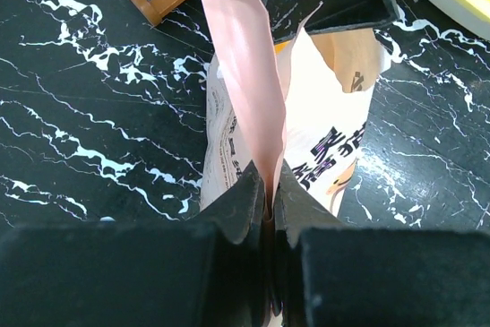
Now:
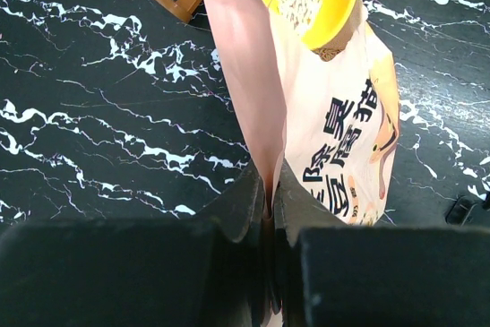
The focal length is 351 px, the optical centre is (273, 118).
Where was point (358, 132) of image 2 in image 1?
[333, 163]
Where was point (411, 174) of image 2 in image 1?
[349, 213]
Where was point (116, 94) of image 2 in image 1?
[56, 84]
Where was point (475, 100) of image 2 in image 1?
[412, 152]
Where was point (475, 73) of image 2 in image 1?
[415, 129]
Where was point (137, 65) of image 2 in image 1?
[88, 58]
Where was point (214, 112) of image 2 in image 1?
[165, 122]
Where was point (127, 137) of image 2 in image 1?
[59, 133]
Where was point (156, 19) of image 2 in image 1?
[120, 14]
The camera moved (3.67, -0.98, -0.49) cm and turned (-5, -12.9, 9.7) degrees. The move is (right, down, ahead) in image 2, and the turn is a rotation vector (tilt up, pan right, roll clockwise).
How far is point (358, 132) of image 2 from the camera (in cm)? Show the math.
In image 1: (333, 163)
Lens distortion: small
Without the rotation = (333, 163) rotated by (5, 12.9, -9.7) degrees = (423, 116)
Shift in x = 423 - 358 = 65 px
Pixels from centre = 423 - 273 = 150 px
Depth = (focal length * move right - pixels from centre * move ahead) / shift = (351 * 3.67 - 150 * (-0.49)) / 65 = (1288.17 - (-73.5)) / 65 = 1361.67 / 65 = 20.9 cm
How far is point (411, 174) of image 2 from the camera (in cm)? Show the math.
In image 1: (349, 213)
Lens distortion: small
Without the rotation = (349, 213) rotated by (5, 12.9, -9.7) degrees = (449, 165)
Shift in x = 449 - 411 = 38 px
Pixels from centre = 449 - 273 = 176 px
Depth = (focal length * move right - pixels from centre * move ahead) / shift = (351 * 3.67 - 176 * (-0.49)) / 38 = (1288.17 - (-86.24)) / 38 = 1374.41 / 38 = 36.2 cm
